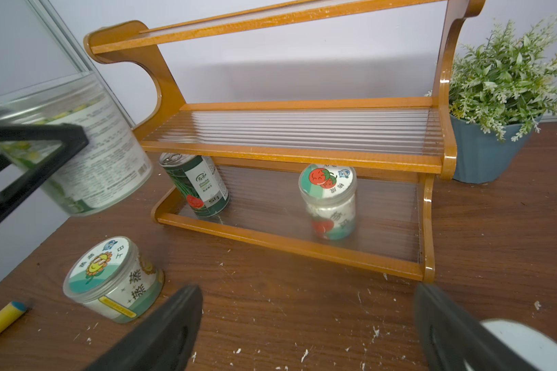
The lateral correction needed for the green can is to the left.
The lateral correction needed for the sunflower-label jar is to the left.
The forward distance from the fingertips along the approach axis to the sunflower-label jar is 13.9 cm.
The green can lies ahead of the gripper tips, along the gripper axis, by 27.6 cm.
